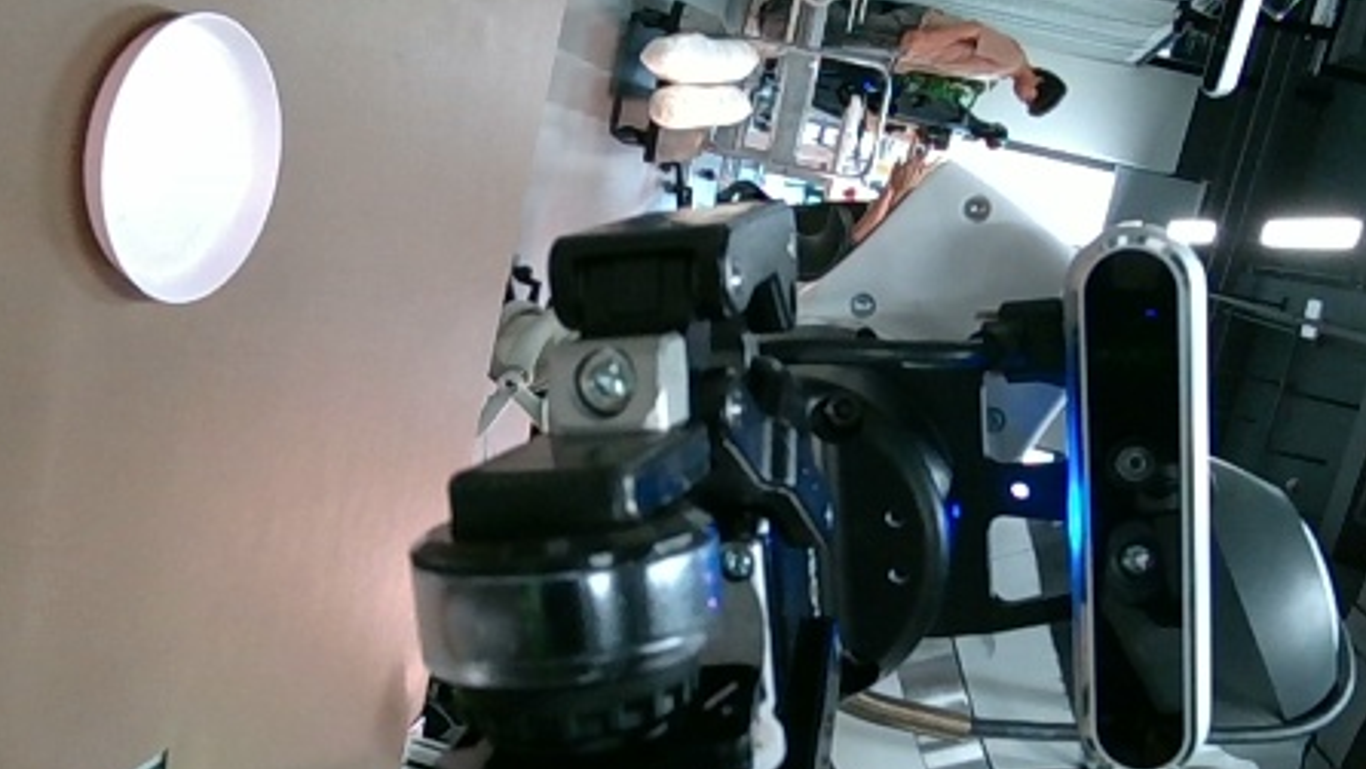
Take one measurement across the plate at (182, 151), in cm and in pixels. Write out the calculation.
Physical size: about 17.1 cm
Opposite edges: (183, 16), (183, 301)
Size in the image = 301 - 16 = 285 px
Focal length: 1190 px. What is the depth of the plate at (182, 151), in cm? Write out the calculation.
Depth = focal length * physical size / size in the image = 1190 * 17.1 / 285 = 71.4 cm
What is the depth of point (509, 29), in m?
1.162
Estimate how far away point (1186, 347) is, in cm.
24.2
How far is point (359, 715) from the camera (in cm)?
122.0
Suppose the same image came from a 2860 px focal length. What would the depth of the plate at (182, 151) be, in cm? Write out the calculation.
Depth = focal length * physical size / size in the image = 2860 * 17.1 / 285 = 171.6 cm
